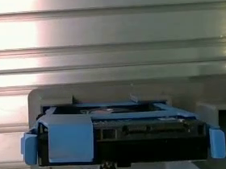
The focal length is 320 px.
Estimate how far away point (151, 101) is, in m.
0.31
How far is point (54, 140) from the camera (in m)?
0.18
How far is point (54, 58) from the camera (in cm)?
34.4
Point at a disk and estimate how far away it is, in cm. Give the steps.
Position in the image: (121, 136)
Edge pixels: (23, 137), (222, 131)
Span in pixels = sqrt((222 - 23)**2 + (137 - 131)**2) = 199 px
True span ~ 11.2 cm
Distance = focal length * true span / span in pixels = 320 * 11.2 / 199 = 18.0 cm
